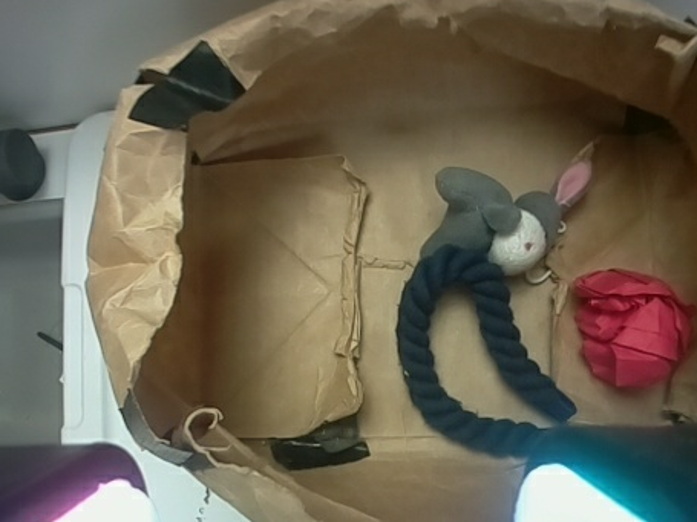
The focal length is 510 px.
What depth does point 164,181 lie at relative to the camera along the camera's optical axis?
181mm

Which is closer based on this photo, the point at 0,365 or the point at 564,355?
the point at 564,355

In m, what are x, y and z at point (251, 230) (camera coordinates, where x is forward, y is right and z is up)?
(0.281, -0.053, 0.017)

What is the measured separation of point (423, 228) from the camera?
27.7 centimetres

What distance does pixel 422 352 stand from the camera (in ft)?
0.817

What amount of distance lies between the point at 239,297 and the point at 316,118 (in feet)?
0.351

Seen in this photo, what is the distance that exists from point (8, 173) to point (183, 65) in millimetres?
189

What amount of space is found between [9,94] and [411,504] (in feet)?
1.039

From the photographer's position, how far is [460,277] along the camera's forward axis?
24.1 cm

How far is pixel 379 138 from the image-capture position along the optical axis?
0.939ft

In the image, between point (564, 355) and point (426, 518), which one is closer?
point (426, 518)

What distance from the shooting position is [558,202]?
244 millimetres

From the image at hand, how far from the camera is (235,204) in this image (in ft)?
0.933

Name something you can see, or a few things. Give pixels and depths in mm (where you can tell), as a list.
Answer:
- flattened brown paper bag (264, 291): 274 mm
- crumpled red ball (633, 329): 217 mm
- blue rope (418, 357)
- grey plush bunny (501, 216): 231 mm

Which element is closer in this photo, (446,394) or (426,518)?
(426,518)

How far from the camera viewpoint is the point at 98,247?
17.9 cm

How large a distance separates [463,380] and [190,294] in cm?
15.1

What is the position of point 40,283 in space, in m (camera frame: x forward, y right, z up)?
(0.363, -0.233, -0.016)
